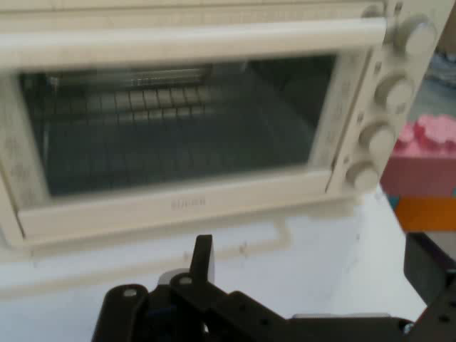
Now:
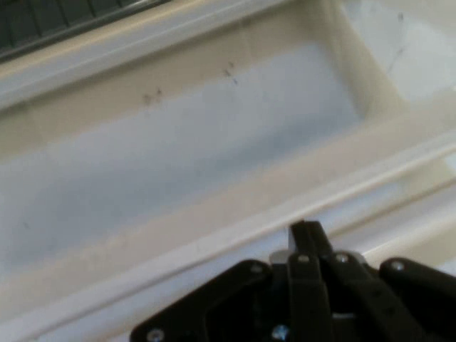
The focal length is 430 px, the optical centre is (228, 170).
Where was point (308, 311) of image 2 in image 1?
on the gripper
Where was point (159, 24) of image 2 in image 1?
[210, 210]
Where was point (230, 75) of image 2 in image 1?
[245, 249]
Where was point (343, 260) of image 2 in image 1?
on the gripper
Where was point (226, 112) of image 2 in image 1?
[238, 274]
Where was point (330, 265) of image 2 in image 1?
on the gripper
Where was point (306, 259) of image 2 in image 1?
on the gripper
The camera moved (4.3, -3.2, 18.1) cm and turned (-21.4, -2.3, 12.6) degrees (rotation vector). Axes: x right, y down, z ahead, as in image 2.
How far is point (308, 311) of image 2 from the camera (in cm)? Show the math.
Same point in image 1: it moves with the camera, so can't triangulate
Estimated depth ≈ 10.5 cm
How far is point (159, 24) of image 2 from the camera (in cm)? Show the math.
Same point in image 1: (210, 210)
Lens distortion: small
Without the rotation = (210, 210) rotated by (21.4, 2.3, -12.6) degrees = (218, 49)
Parallax in x = 218 - 159 = 59 px
Pixels from centre = 218 - 228 = -10 px
Depth = (focal length · move right - pixels from centre · move ahead) / parallax = (430 · 4.3 - (-10) · 18.1) / 59 = (1849 - (-181)) / 59 = 2030 / 59 = 34.4 cm
